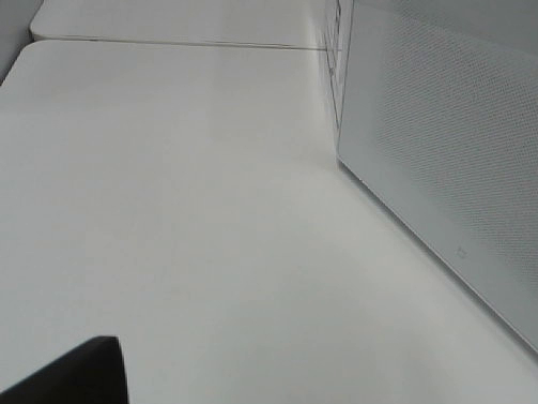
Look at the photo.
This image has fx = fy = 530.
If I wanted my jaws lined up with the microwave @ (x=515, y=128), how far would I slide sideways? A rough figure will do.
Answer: 11 cm right, more or less.
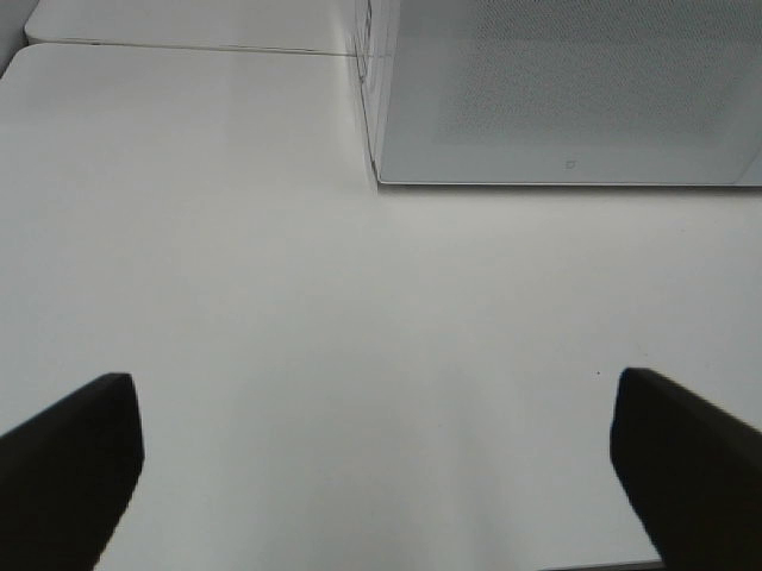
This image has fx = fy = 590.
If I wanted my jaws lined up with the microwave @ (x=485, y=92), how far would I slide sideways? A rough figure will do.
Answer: 9 cm right, more or less.
